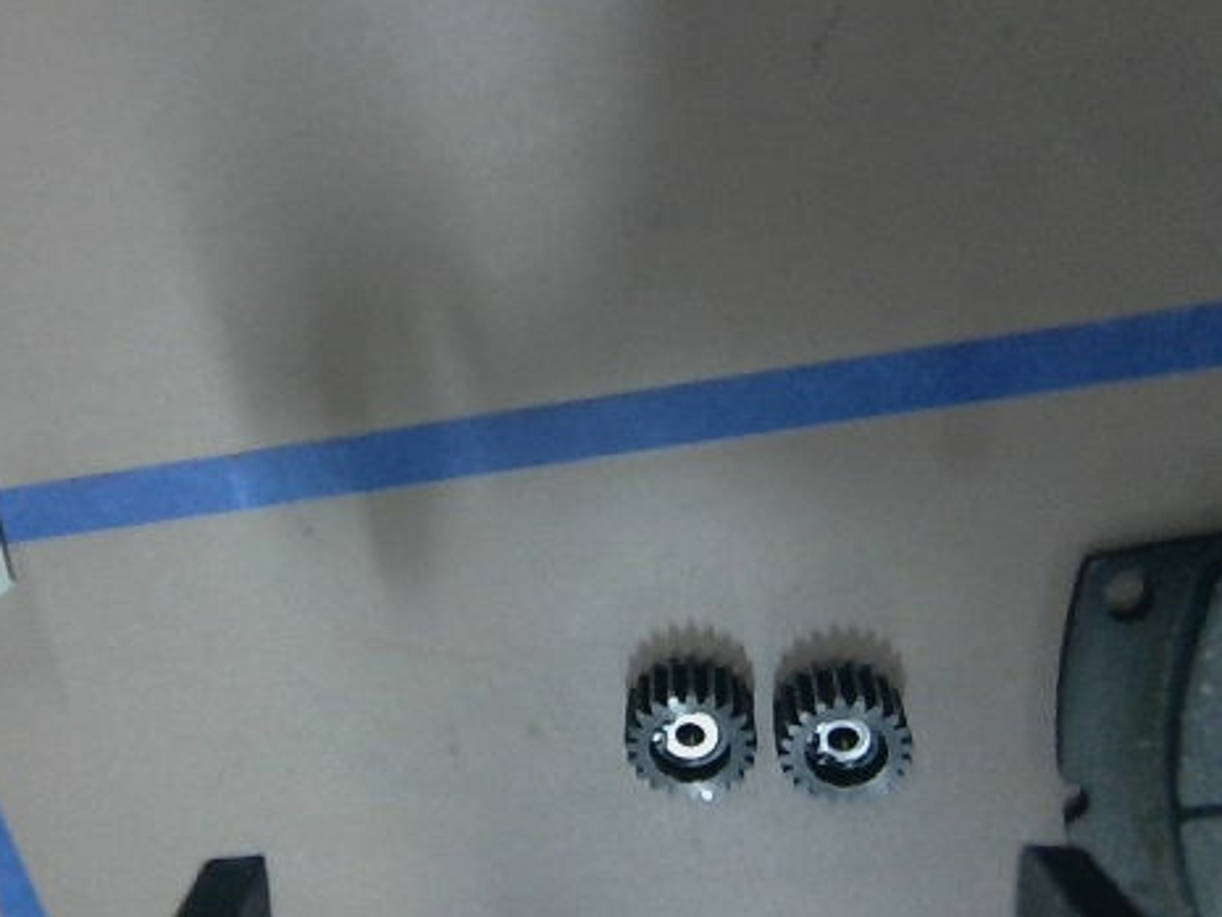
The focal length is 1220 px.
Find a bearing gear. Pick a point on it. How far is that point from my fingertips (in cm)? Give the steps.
Where the fingertips would meet: at (635, 878), depth ≈ 16.0 cm
Bearing gear: at (839, 718), depth ≈ 19.4 cm
Ahead = object depth − fingertip depth = 19.4 − 16.0 = 3.4 cm
Right of the fingertips ≈ 3.5 cm
Down from the fingertips ≈ -1.3 cm
Distance = √(ahead² + right² + down²) = √(3.4² + 3.5² + (-1.3)²) = 5.0 cm
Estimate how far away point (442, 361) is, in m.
0.19
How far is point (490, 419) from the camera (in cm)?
18.9
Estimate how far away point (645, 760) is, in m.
0.20
